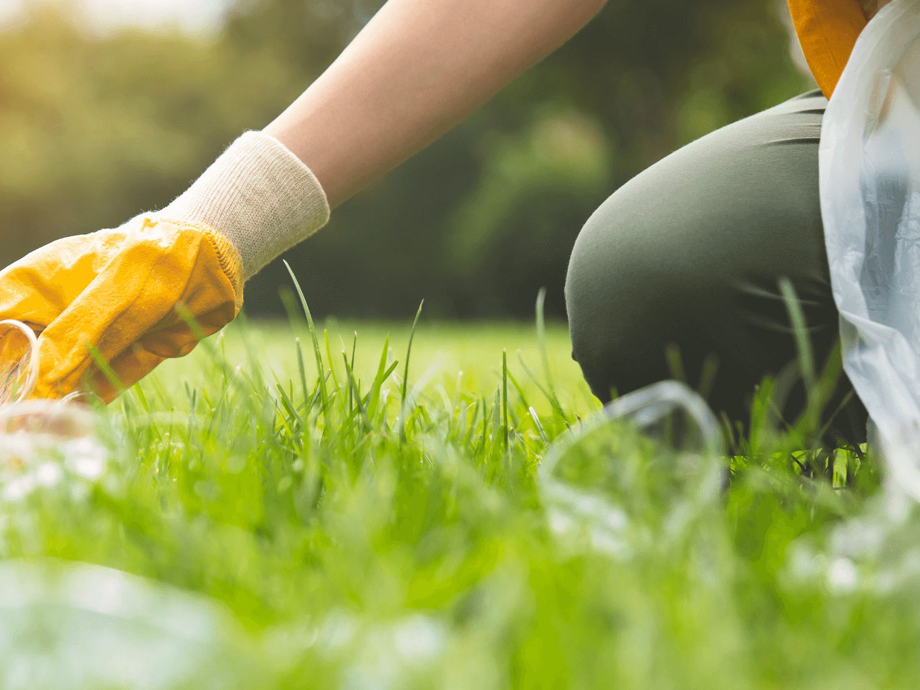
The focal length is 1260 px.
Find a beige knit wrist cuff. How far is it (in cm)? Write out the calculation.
Position in the image: (255, 200)
Edges: (159, 211), (329, 208)
Size in pixels = sqrt((329 - 159)^2 + (211 - 208)^2) = 170 px
True size ≈ 8.2 cm
Distance from the camera = focal length * true size / size in pixels = 1260 * 8.2 / 170 = 60.8 cm
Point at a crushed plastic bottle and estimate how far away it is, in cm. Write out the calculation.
Position in the image: (634, 471)
Edges: (550, 527), (712, 419)
Size in pixels = sqrt((712 - 550)^2 + (527 - 419)^2) = 195 px
True size ≈ 7.0 cm
Distance from the camera = focal length * true size / size in pixels = 1260 * 7.0 / 195 = 45.2 cm
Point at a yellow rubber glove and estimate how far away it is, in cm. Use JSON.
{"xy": [122, 285], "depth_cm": 58.3}
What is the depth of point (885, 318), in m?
0.522
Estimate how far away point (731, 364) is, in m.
0.576
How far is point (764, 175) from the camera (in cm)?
58.6
